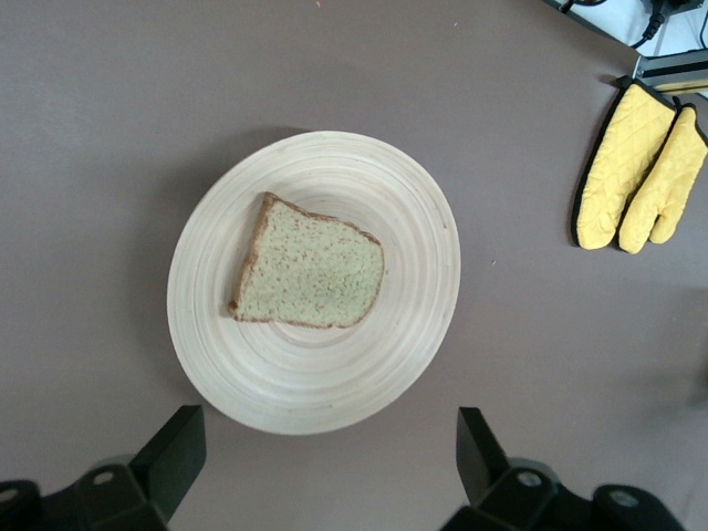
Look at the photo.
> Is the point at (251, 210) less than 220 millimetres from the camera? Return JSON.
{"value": false}
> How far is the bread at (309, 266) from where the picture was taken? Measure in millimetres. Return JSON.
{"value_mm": 409}
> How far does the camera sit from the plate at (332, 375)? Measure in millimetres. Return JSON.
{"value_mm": 465}
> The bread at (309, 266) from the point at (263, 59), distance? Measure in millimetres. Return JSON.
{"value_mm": 189}
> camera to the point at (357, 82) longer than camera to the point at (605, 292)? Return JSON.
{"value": false}
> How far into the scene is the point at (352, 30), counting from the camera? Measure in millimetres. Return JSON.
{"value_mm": 406}
